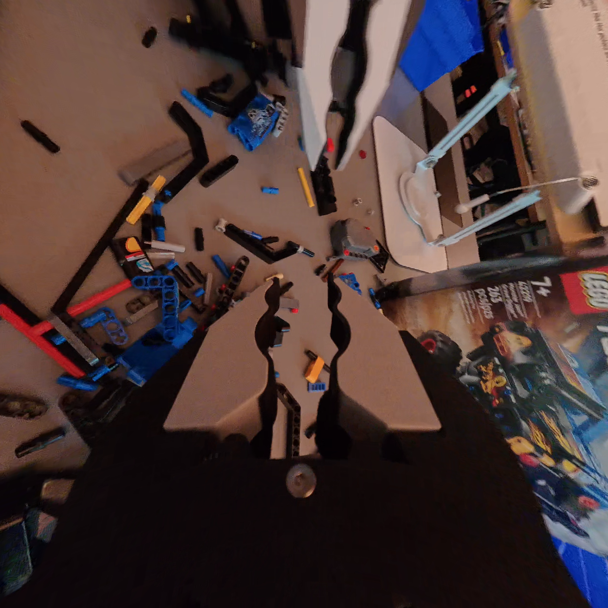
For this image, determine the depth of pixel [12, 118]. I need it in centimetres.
It's roughly 13.4 cm from the lens.
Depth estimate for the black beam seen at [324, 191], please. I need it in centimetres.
The camera is 26.7 cm from the black beam seen at [324, 191].
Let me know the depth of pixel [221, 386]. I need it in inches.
It's about 2.8 in away.
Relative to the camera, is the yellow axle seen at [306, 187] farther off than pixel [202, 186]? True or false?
true
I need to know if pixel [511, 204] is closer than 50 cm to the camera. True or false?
true
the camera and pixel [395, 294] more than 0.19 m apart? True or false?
true
